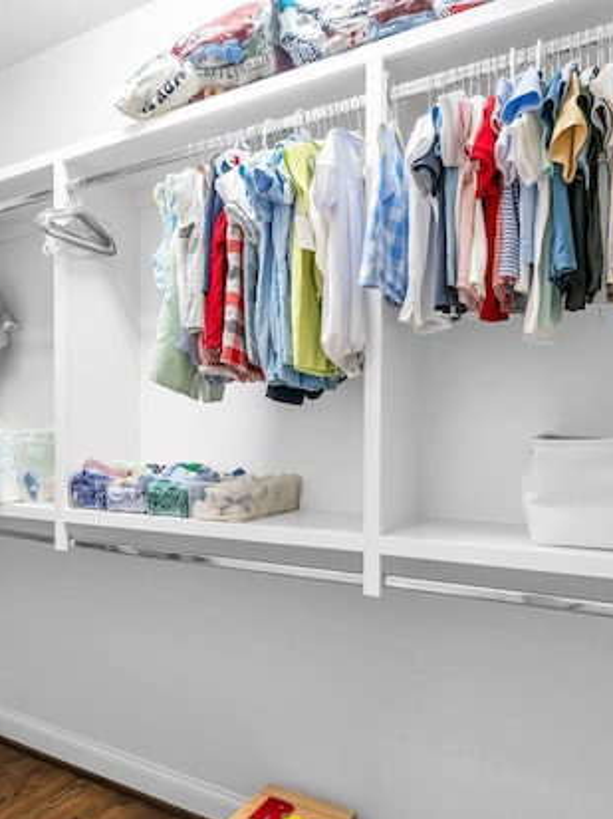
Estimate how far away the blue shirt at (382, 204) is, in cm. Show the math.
Edge pixels: (389, 124), (386, 300)
True size ≈ 36.8 cm
Apparent size = √((389 - 386)² + (300 - 124)²) = 176 px
Focal length ≈ 630 px
Depth = focal length × true size / apparent size = 630 × 36.8 / 176 = 131.7 cm
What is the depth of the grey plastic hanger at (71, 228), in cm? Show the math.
Edge pixels: (35, 219), (116, 245)
True size ≈ 26.0 cm
Apparent size = √((116 - 35)² + (245 - 219)²) = 85 px
Depth = focal length × true size / apparent size = 630 × 26.0 / 85 = 192.7 cm
